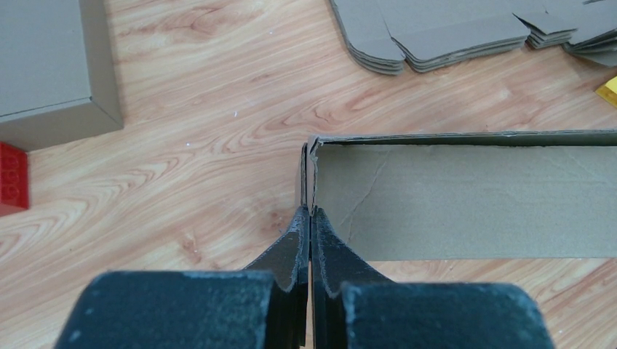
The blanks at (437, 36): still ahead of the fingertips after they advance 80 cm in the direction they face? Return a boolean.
false
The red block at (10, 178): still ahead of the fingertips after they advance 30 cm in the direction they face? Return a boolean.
false
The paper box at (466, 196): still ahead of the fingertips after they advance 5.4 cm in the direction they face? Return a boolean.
false
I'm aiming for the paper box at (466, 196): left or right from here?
Right.
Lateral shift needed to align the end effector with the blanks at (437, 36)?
Around 16.0 cm right.
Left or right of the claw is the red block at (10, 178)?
Hmm, left.
